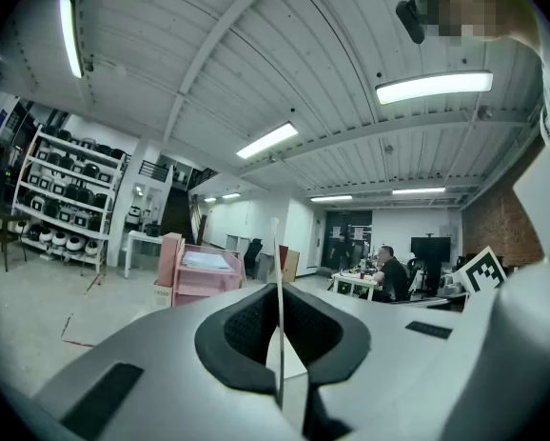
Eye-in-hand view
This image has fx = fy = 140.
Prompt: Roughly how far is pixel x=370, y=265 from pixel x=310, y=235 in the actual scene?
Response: 2.45 meters

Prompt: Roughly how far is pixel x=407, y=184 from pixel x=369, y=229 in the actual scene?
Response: 2.27 meters

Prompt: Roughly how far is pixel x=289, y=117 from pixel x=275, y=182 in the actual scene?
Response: 2.55 meters

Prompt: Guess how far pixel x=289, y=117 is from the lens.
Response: 1.83 meters

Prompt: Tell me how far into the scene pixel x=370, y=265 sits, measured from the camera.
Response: 2.55 meters

